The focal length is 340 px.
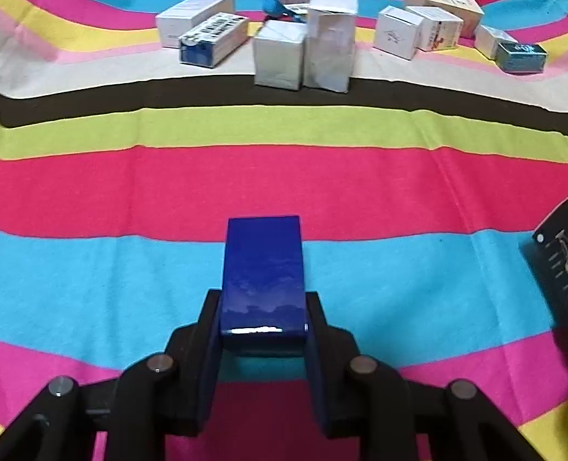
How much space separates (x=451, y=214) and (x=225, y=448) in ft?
0.53

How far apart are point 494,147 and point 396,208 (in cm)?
11.9

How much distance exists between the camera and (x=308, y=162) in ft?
0.62

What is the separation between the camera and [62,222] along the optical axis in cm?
15.4

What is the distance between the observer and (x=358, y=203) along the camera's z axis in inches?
6.83

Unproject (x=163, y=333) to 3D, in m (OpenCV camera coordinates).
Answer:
(-0.049, 0.043, 0.127)

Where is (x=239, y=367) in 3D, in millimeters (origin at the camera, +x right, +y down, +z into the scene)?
(-17, 53, 122)

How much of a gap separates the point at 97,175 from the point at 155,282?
0.274 ft

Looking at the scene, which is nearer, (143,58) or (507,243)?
(507,243)

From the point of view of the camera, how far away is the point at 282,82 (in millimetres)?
228

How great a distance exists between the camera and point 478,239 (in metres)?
0.17

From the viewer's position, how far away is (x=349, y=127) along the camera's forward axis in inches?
8.27

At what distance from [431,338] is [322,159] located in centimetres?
11.4

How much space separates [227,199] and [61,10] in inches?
13.31

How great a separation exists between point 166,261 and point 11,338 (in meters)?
0.09

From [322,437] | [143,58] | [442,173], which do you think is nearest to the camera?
[322,437]

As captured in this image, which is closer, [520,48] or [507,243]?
[507,243]

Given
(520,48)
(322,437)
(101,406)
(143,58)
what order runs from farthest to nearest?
(520,48)
(143,58)
(322,437)
(101,406)

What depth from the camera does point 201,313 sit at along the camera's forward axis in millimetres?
103

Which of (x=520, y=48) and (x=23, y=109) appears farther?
(x=520, y=48)

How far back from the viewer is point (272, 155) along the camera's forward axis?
191mm

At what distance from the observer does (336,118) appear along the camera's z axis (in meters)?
0.21

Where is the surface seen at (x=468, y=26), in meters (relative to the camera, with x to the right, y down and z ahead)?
(0.252, -0.266, 0.339)
